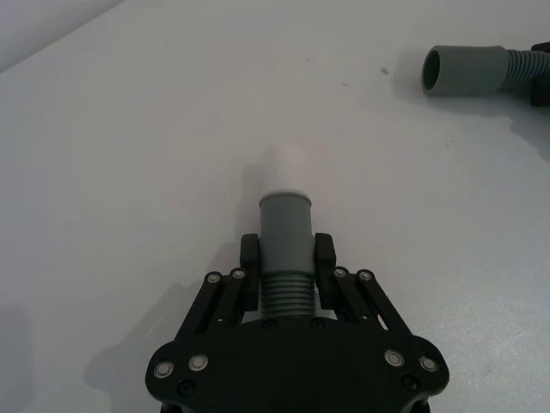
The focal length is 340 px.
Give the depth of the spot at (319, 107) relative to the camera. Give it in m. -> Approximately 0.212 metres.
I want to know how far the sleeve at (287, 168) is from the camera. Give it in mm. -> 173 millimetres from the camera.
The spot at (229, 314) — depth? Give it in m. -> It's 0.130 metres away.
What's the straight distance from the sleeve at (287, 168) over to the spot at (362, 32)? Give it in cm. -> I'd say 14.9 centimetres.
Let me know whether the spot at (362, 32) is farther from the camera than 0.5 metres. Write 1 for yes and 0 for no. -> 0
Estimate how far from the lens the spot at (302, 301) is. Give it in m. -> 0.142 metres from the camera.
